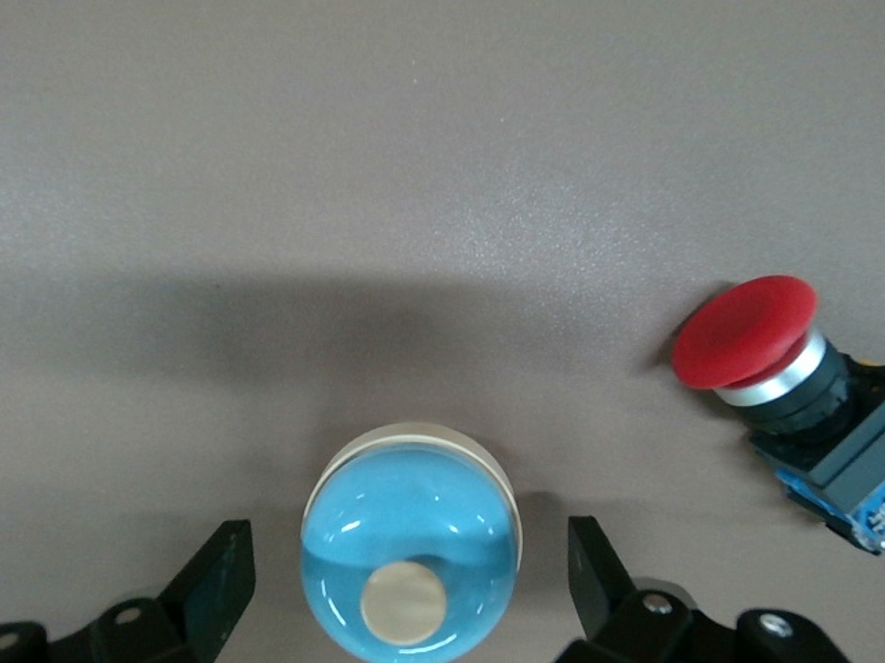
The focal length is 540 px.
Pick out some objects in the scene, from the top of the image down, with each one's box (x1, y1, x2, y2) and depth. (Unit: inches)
red emergency stop button: [672, 275, 817, 390]; 5.0 in
blue round container: [301, 424, 521, 663]; 4.9 in

